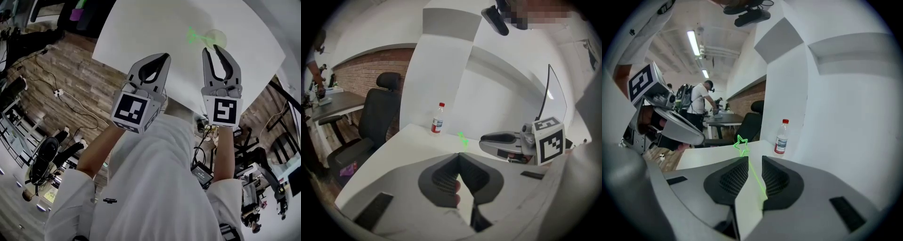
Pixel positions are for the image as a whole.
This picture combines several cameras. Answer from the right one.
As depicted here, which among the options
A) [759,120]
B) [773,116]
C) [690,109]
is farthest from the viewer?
[690,109]

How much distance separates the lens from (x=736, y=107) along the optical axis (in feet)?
7.866

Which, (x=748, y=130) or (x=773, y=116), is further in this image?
(x=748, y=130)

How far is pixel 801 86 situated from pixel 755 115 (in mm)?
692

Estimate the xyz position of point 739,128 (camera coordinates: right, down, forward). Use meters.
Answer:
(-0.227, 0.127, 1.115)

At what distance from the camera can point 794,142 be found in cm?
35.6

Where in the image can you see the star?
(741, 143)

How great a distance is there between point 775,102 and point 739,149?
419 mm

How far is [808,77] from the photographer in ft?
0.890

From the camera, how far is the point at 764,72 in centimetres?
70.1

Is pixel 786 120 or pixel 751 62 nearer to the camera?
pixel 786 120

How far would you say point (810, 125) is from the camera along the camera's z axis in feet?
0.980

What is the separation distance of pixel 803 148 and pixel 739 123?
3.678 ft

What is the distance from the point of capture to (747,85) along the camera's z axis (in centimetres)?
115.5

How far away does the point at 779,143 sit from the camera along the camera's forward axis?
35.0cm

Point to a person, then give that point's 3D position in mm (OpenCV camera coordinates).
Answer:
(701, 101), at (-885, -339, 1033)

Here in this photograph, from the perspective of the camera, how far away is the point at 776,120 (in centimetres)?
50.0

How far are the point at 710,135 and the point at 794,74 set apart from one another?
4.414 ft

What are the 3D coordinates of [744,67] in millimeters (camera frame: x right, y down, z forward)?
(-195, -1162, 1316)
